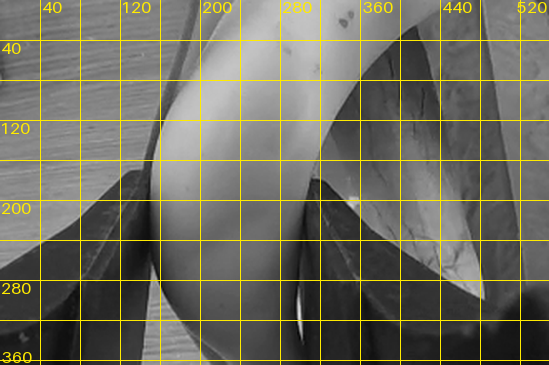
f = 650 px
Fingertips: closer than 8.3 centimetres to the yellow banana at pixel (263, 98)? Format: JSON {"estimate": true}
